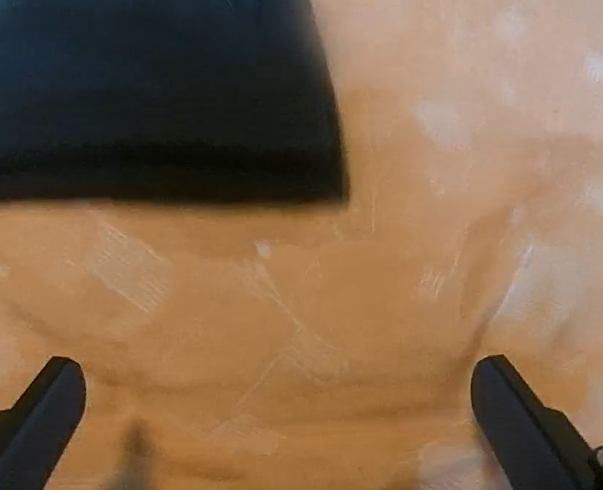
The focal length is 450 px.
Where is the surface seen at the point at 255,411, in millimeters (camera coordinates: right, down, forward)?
(-12, 46, 118)

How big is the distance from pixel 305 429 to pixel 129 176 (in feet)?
0.338

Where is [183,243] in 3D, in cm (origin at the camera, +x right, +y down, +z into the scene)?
(-3.9, 0.0, 14.4)

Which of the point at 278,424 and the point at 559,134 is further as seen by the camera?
the point at 559,134

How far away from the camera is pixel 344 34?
21.4cm

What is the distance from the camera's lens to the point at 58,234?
14.3cm

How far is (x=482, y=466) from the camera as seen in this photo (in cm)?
10.9

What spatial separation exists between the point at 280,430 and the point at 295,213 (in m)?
0.071

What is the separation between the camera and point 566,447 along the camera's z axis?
0.226 ft

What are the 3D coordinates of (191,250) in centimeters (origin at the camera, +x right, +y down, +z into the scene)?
(-3.6, 0.2, 14.3)

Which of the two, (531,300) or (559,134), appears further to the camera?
(559,134)

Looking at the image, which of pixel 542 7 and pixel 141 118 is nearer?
pixel 141 118

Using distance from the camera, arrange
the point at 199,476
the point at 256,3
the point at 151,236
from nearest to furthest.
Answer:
the point at 199,476
the point at 151,236
the point at 256,3

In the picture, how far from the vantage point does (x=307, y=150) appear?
158 mm

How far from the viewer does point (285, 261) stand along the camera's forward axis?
142 mm

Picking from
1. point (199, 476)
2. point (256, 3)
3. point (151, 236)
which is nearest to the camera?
point (199, 476)

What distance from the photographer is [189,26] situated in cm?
19.0

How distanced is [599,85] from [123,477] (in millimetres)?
278

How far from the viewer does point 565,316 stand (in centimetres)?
12.7

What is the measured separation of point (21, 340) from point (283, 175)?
0.348 ft

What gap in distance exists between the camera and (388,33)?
0.215m

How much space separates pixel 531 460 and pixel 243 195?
11.9 cm

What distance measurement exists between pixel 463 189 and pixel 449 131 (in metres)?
0.032
